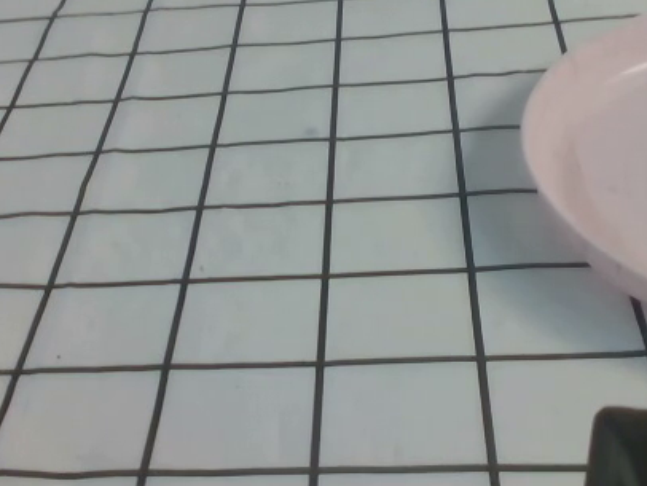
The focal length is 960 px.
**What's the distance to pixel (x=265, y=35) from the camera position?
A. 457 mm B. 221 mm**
A

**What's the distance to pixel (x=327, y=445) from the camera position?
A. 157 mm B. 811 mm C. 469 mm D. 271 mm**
D

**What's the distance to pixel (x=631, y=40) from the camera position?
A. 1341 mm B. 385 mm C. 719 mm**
B

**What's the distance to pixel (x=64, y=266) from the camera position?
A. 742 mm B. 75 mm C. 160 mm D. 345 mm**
D

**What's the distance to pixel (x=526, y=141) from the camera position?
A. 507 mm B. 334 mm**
B

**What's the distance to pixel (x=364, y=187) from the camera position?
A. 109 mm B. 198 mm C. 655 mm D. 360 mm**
D

